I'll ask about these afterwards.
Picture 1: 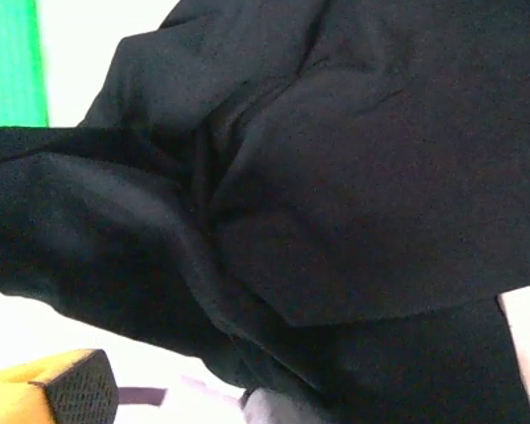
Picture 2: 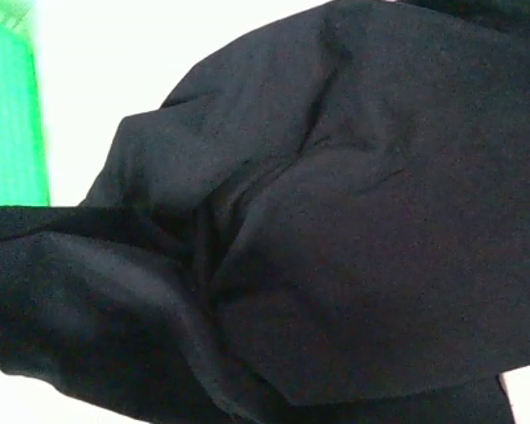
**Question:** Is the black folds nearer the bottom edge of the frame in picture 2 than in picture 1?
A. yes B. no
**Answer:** A

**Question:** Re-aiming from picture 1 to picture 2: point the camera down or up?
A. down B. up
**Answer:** B

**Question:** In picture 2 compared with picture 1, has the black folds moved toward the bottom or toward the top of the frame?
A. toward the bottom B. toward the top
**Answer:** A

